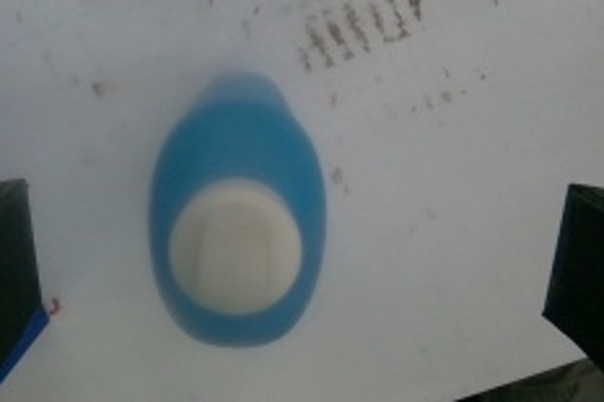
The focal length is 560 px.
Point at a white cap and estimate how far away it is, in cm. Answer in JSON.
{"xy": [239, 229], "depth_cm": 13.6}
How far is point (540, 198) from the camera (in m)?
0.326
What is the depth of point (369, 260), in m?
0.335
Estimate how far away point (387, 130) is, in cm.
32.0
